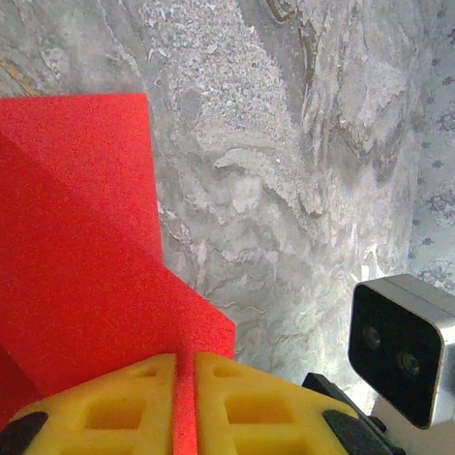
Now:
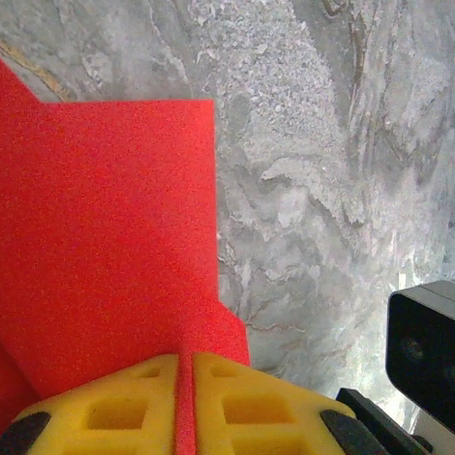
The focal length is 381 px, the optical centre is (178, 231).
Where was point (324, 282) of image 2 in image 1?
[283, 267]
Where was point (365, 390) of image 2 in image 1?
[330, 375]
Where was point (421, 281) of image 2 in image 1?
[385, 274]
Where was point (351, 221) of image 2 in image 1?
[308, 211]
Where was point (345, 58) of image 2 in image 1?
[295, 60]
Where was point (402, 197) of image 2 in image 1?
[361, 192]
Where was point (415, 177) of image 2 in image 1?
[374, 174]
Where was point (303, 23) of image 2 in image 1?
[252, 27]
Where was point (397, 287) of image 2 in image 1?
[360, 277]
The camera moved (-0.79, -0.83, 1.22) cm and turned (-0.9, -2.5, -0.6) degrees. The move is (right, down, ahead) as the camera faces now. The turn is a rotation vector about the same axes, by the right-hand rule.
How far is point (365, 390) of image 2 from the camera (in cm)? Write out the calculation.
In image 1: (330, 375)
Lens distortion: small
Without the rotation = (330, 375) rotated by (0.9, 2.5, 0.6) degrees = (347, 372)
Parallax in x = 347 - 365 = -18 px
Pixels from centre = 347 - 178 = 169 px
Depth = (focal length × move right - pixels from centre × move ahead) / parallax = (381 × (-0.79) - 169 × 1.22) / (-18) = (-300.99 - 206.18) / (-18) = -507.17 / (-18) = 28.2 cm
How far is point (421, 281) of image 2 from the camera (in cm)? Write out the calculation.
In image 1: (385, 274)
Lens distortion: small
Without the rotation = (385, 274) rotated by (0.9, 2.5, 0.6) degrees = (406, 271)
Parallax in x = 406 - 421 = -15 px
Pixels from centre = 406 - 178 = 228 px
Depth = (focal length × move right - pixels from centre × move ahead) / parallax = (381 × (-0.79) - 228 × 1.22) / (-15) = (-300.99 - 278.16) / (-15) = -579.15 / (-15) = 38.6 cm
